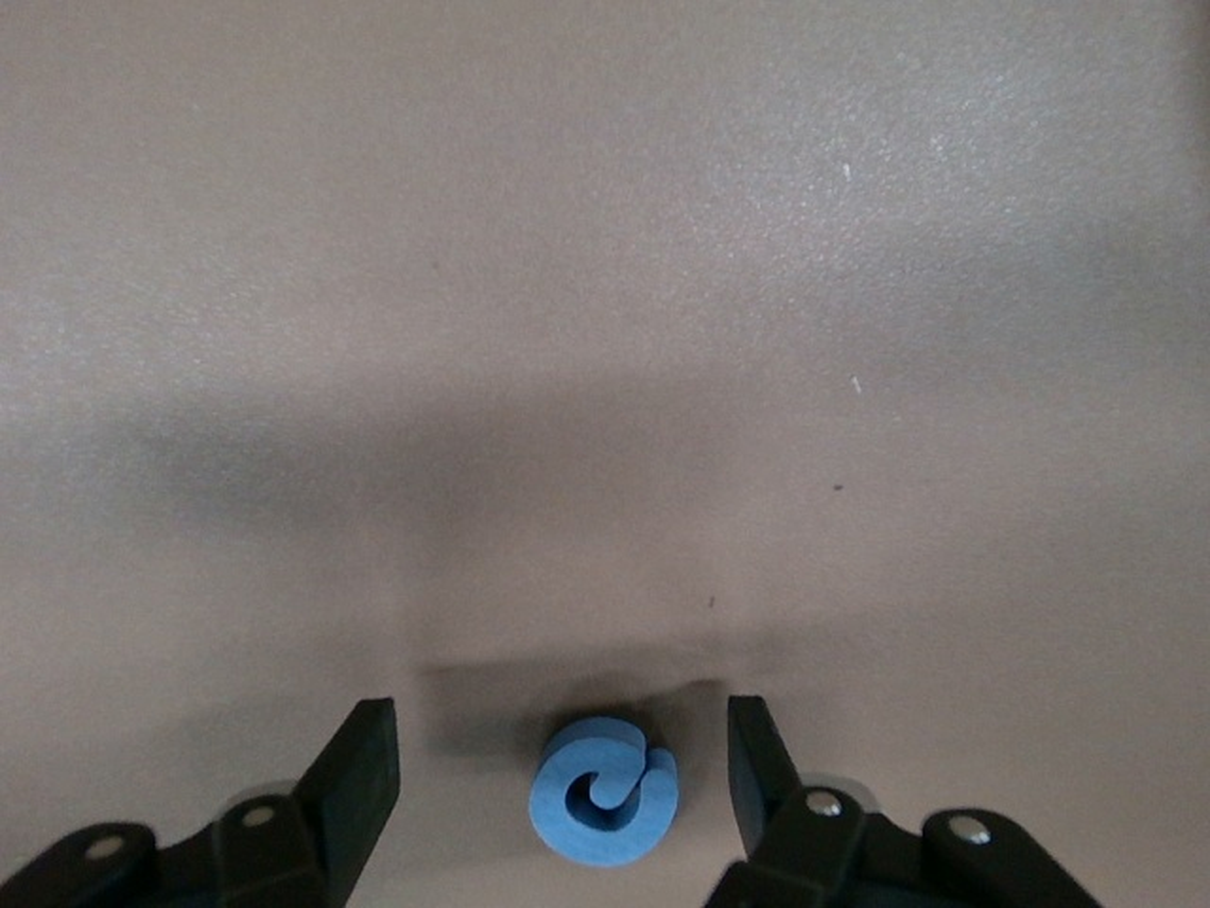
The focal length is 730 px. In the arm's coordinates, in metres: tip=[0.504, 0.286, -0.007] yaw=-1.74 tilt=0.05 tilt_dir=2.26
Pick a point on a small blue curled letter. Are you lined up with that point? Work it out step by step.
Small blue curled letter: at (602, 791)
Spot straight below the gripper: (561, 723)
Gap right in the image ≈ 0.010 m
Gap up in the image ≈ -0.009 m
Image right, in the arm's axes = (cos(yaw), sin(yaw)) = (cos(-1.74), sin(-1.74)) = (-0.168, -0.986)
Image up, in the arm's axes = (-sin(yaw), cos(yaw)) = (0.986, -0.168)
Move = gap right * image right + gap up * image up = 0.010 * (-0.168, -0.986) + (-0.009) * (0.986, -0.168) = (-0.011, -0.008) m
New position = tip + move = (0.504, 0.286) + (-0.011, -0.008) = (0.493, 0.278) m
Length of the move = sqrt((-0.011)^2 + (-0.008)^2) = 0.014 m
Lined up (within 0.02 m)? 0.014 < 0.02, so yes
